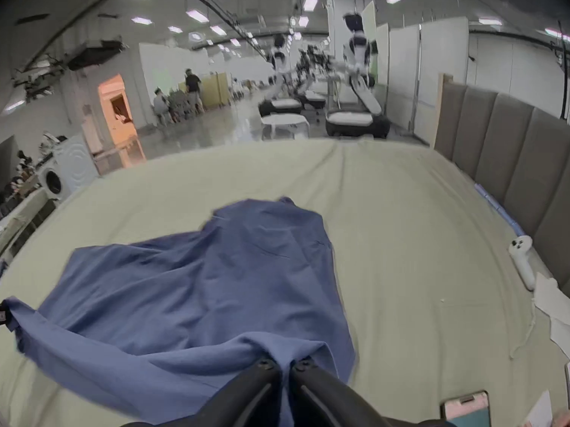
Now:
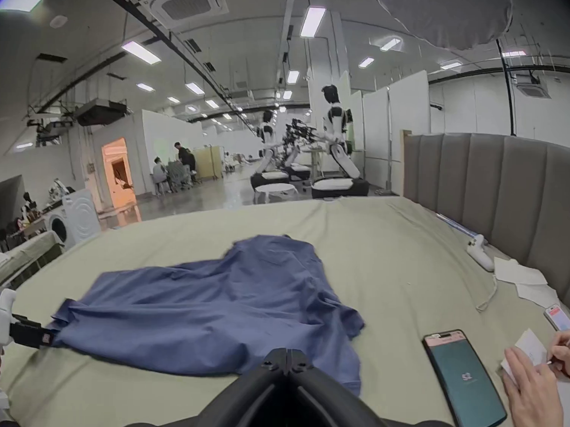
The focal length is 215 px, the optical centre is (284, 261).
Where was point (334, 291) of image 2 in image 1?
[343, 302]
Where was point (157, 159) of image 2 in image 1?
[158, 91]
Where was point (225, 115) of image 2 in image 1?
[233, 41]
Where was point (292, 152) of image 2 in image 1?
[307, 80]
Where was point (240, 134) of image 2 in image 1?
[250, 60]
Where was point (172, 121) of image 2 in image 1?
[174, 51]
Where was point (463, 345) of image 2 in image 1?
[482, 414]
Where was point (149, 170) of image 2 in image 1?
[150, 102]
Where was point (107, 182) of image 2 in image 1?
[105, 120]
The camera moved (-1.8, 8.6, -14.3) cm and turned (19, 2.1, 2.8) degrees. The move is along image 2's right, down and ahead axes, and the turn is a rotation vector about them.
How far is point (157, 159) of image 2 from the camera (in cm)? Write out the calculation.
Match in image 1: (158, 91)
Lens distortion: too large to triangulate
Estimated depth ≈ 558.2 cm
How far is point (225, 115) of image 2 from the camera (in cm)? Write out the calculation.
Match in image 1: (233, 41)
Lens distortion: too large to triangulate
Estimated depth ≈ 642.9 cm
